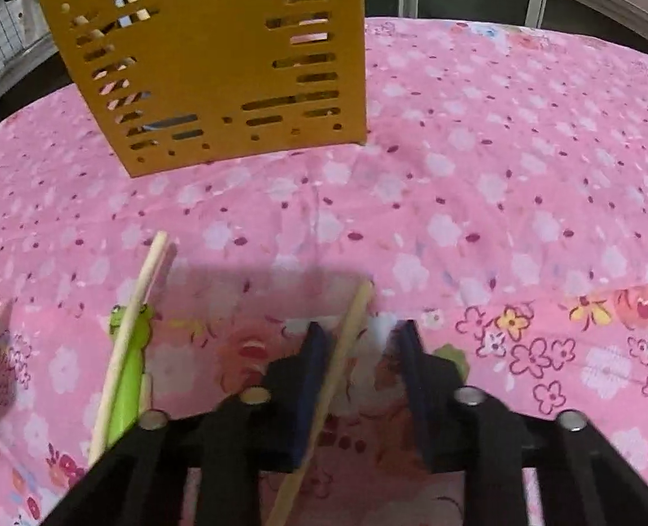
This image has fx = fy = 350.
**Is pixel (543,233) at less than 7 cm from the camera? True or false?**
False.

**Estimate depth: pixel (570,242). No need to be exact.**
13 cm.

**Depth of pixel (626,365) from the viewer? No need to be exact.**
10 cm.

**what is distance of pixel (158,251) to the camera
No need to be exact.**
13 cm.

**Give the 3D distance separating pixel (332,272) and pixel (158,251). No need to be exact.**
7 cm.

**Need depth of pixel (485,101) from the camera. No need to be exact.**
19 cm.

